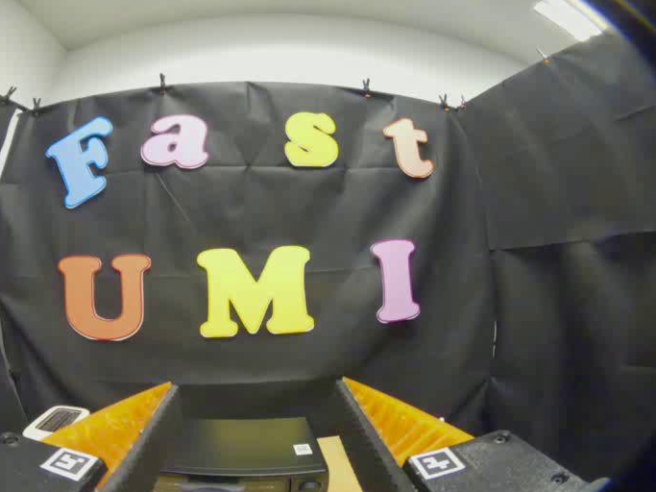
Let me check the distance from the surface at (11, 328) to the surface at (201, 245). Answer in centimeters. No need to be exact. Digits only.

75

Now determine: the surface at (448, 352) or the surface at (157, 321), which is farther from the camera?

surface at (448, 352)

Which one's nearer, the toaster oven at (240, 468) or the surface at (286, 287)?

toaster oven at (240, 468)

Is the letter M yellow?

Yes, the letter M is yellow.

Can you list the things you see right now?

I see colourful letters on a black cloth backdrop, clips along its top edge, a black box-shaped appliance, a white object at the lower left, and my gripper's orange and black fingers.

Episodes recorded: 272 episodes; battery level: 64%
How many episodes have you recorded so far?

I have recorded 272 episodes so far.

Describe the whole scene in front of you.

A black cloth backdrop hangs in front of a pale wall, with large colourful letters spelling "Fast UMI" across two rows. Below it sits a dark, box-shaped appliance, framed by the two orange and black fingers of a gripper. A bright ceiling light shows at the upper right.

